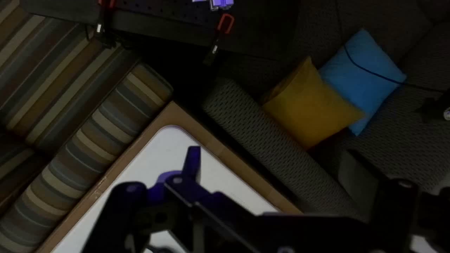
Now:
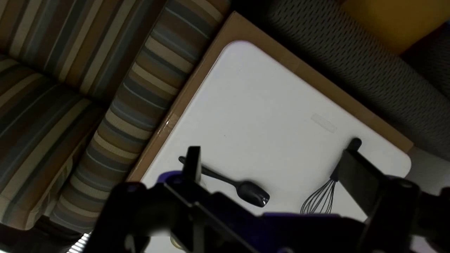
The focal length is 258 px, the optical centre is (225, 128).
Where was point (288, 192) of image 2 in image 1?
out of view
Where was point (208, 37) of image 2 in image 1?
[149, 117]
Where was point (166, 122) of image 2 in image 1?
[100, 184]
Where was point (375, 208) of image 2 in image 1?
on the gripper
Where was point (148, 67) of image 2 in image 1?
[90, 135]
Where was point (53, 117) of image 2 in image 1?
out of view
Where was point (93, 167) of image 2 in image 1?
[18, 219]
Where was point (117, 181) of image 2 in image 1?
[39, 237]
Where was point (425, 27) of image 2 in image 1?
[327, 131]
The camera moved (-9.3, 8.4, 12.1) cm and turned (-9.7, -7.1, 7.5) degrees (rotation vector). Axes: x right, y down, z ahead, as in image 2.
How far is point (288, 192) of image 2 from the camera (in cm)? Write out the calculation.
Same point in image 1: out of view, so can't triangulate
Estimated depth ~ 68.5 cm
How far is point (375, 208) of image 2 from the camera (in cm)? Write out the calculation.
Same point in image 1: it moves with the camera, so can't triangulate
Estimated depth ~ 9.3 cm
